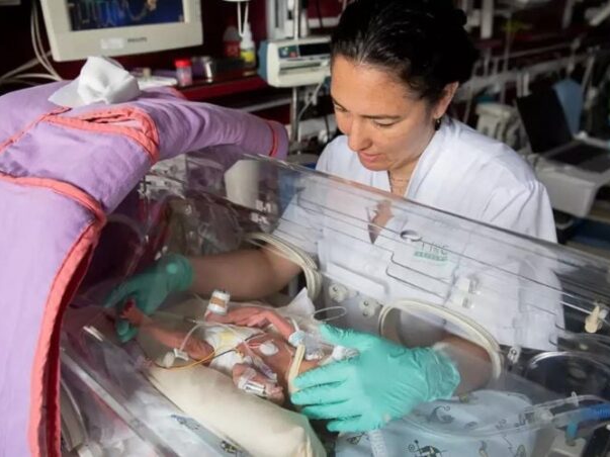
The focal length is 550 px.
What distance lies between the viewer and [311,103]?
2158 millimetres

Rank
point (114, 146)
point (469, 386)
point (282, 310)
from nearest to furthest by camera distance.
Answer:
1. point (114, 146)
2. point (469, 386)
3. point (282, 310)

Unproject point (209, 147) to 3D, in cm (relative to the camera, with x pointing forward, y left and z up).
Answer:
(108, 19, 16)

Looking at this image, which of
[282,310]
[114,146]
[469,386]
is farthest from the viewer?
[282,310]

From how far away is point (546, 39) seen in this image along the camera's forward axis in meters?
3.43

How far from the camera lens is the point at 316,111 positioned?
7.45 ft

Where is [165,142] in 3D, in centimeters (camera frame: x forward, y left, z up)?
(85, 22, 13)

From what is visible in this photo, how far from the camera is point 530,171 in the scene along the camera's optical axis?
50.6 inches

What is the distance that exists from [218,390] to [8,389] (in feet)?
1.08

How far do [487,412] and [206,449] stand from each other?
0.47 meters

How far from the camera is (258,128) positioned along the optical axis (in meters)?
1.11

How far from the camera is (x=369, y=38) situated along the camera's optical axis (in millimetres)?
1101

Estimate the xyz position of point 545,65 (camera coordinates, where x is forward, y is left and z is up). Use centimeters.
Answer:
(335, -144, 98)

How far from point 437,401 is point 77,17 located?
124 cm

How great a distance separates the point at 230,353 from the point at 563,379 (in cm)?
60

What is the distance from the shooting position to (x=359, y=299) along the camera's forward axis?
3.92 feet

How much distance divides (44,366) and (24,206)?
8.6 inches

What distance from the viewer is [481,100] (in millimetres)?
3028

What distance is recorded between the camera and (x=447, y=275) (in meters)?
1.06

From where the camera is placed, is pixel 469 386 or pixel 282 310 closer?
pixel 469 386

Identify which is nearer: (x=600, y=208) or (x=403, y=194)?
(x=403, y=194)

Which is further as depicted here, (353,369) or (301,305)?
(301,305)

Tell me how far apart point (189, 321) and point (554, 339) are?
703 mm
